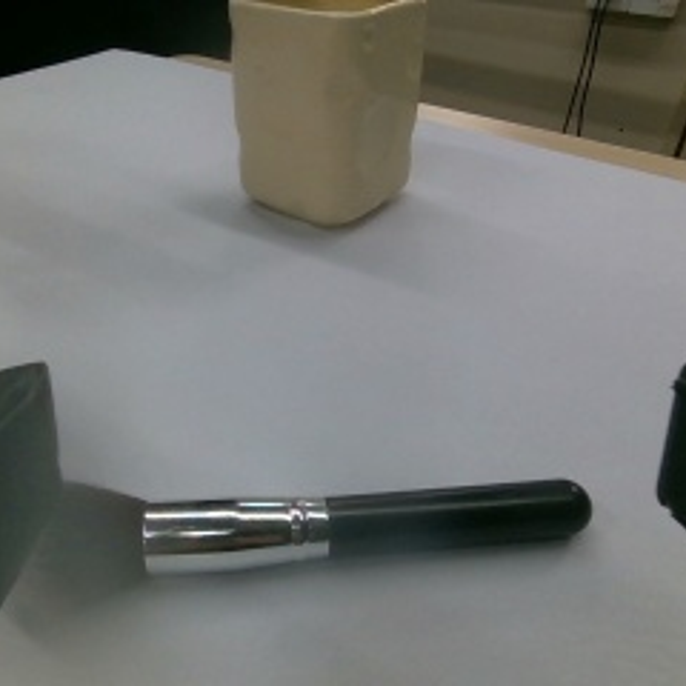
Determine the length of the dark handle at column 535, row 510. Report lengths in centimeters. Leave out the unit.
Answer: 7.5
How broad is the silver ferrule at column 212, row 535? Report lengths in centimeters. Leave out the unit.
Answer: 1.8
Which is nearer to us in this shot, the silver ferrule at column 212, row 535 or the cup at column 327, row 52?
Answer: silver ferrule
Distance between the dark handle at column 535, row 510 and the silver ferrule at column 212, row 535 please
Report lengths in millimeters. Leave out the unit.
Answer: 92
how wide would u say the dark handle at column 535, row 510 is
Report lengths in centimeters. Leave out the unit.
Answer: 1.6
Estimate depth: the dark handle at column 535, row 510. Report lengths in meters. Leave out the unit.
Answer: 0.179
